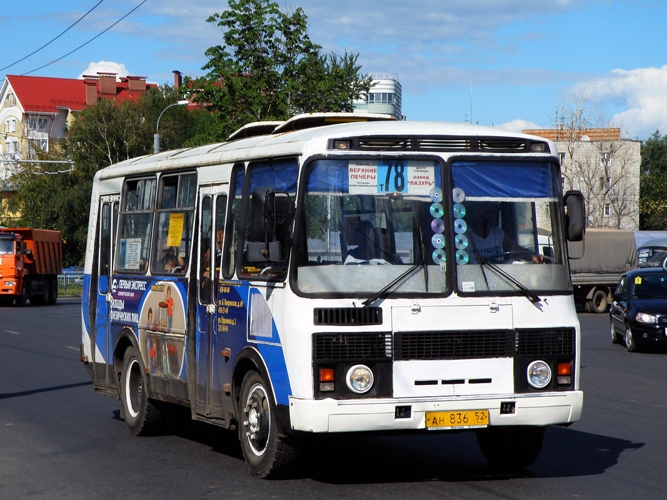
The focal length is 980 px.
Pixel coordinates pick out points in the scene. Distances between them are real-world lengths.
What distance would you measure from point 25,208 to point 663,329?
6005 cm

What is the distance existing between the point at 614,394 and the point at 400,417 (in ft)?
22.5

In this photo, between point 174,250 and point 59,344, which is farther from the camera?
point 59,344

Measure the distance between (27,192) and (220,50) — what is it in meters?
42.6

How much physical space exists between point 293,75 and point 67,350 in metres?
16.3

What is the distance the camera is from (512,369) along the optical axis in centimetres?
709

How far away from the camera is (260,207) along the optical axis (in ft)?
23.0

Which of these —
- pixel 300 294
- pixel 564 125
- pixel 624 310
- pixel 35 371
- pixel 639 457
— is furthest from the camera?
pixel 564 125

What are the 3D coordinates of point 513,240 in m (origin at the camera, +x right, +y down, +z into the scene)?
(1.35, -0.07, 7.37)

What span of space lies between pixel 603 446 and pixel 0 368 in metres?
10.6

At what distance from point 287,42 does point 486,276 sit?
2673cm

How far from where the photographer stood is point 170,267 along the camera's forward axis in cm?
929

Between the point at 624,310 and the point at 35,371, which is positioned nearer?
the point at 35,371

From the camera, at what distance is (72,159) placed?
2855 inches

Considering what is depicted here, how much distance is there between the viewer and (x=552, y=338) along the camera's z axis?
7222 millimetres

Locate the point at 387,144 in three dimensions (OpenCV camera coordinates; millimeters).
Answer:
(396, -780, 7216)

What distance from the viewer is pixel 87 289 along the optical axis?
11585mm

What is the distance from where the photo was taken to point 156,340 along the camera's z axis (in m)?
9.51

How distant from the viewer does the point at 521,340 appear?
7.14 m

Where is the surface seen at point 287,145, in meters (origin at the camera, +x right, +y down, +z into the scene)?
(-0.34, -0.78, 7.39)

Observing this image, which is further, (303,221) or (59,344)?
(59,344)

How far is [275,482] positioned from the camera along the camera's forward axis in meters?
7.27

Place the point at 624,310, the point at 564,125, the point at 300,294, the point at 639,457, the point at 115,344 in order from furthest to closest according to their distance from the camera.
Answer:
the point at 564,125
the point at 624,310
the point at 115,344
the point at 639,457
the point at 300,294
